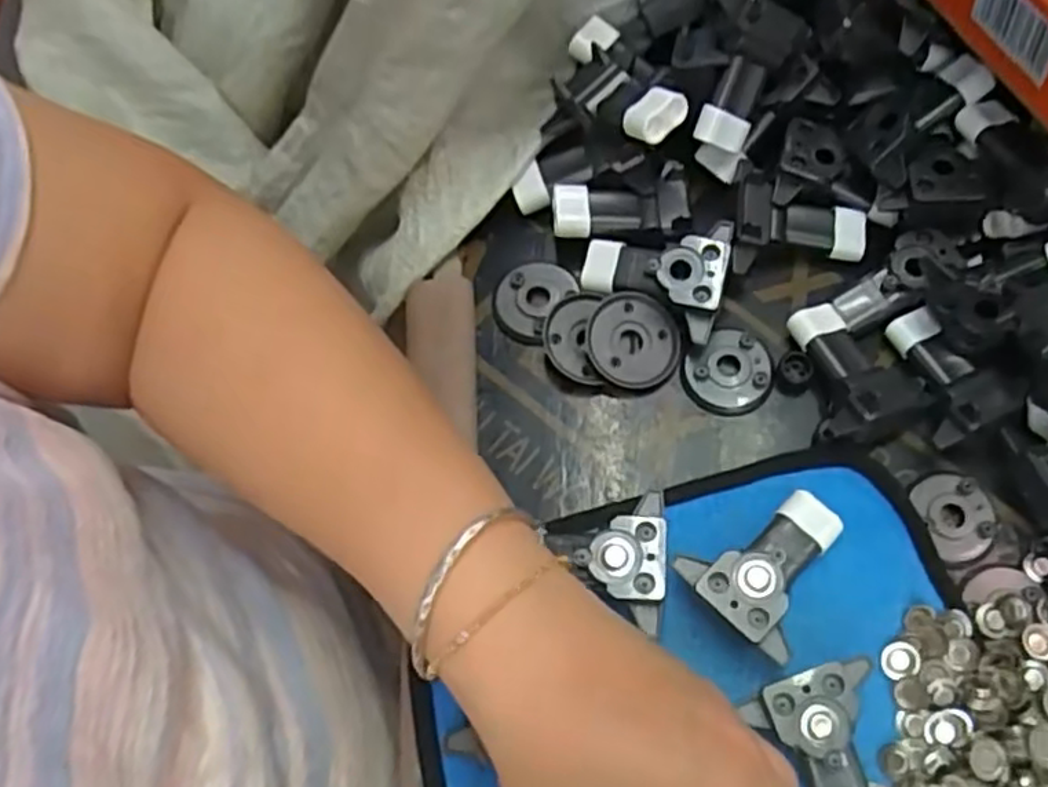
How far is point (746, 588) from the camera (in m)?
0.332
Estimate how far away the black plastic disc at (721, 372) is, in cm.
38.7
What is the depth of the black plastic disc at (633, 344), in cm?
38.5
